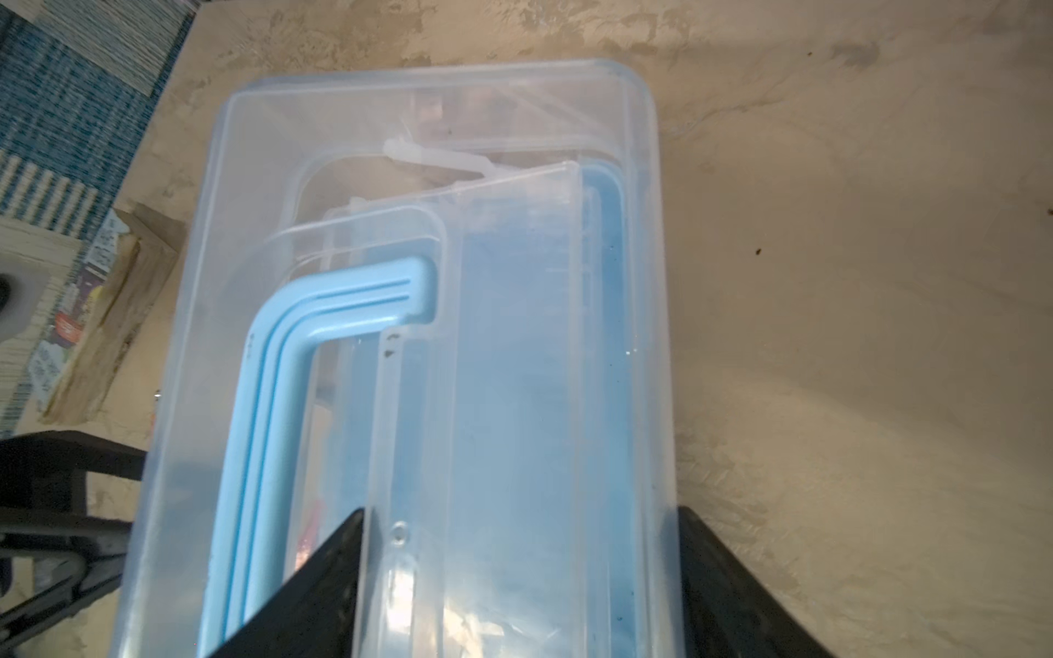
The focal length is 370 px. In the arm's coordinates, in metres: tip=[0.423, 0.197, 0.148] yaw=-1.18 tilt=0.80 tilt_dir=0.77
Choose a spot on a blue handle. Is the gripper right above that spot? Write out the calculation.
Blue handle: at (273, 399)
Spot straight below the gripper: (596, 479)
Offset right in the image: about -0.067 m
Offset up in the image: about 0.033 m
Image right, in the arm's axes = (cos(yaw), sin(yaw)) = (cos(-1.18), sin(-1.18)) = (0.381, -0.925)
Image up, in the arm's axes = (-sin(yaw), cos(yaw)) = (0.925, 0.381)
Move = offset right * image right + offset up * image up = -0.067 * (0.381, -0.925) + 0.033 * (0.925, 0.381) = (0.005, 0.075) m
New position = tip + move = (0.423, 0.197) + (0.005, 0.075) = (0.428, 0.272) m
Length of the move = sqrt(0.005^2 + 0.075^2) = 0.075 m
Lined up (within 0.02 m)? 0.075 >= 0.02, so no
